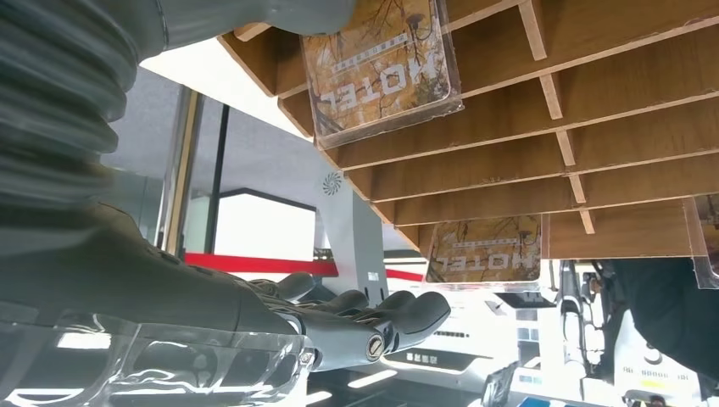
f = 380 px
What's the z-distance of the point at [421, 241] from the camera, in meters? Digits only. 0.211
